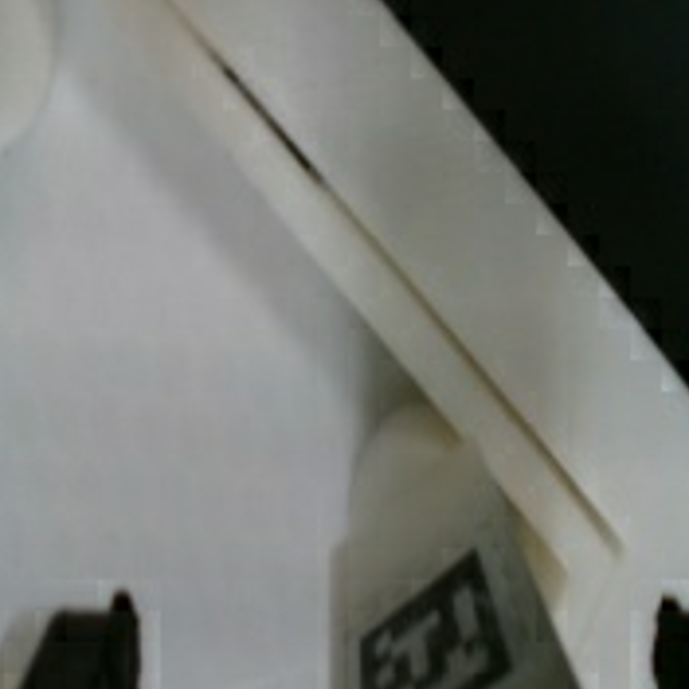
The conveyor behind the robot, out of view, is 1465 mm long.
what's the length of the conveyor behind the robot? The conveyor behind the robot is 1465 mm long.
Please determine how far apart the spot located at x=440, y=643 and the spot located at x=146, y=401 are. approx 81 mm
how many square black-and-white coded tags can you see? Just one
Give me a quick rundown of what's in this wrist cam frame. A pale piece with a black-and-white coded tag sits at the bottom, next to a long white ledge with a thin groove running diagonally across the frame. A plain white surface fills the left side and the top right corner is nearly black. Dark tips poke in at both bottom corners, and part of a rounded pale shape shows at the top left.
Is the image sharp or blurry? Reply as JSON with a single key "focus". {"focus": "blurry"}
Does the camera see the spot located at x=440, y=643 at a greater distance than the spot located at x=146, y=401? nope
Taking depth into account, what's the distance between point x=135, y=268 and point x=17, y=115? ~28 mm
